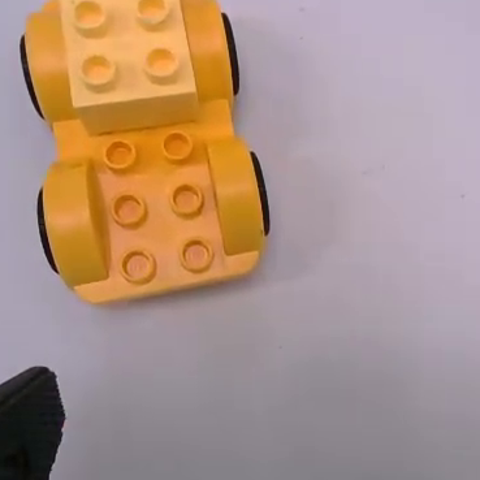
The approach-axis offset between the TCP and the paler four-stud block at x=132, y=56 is 7.0 cm.
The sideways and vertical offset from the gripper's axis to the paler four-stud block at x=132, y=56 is 4.6 cm to the left and 4.9 cm up.
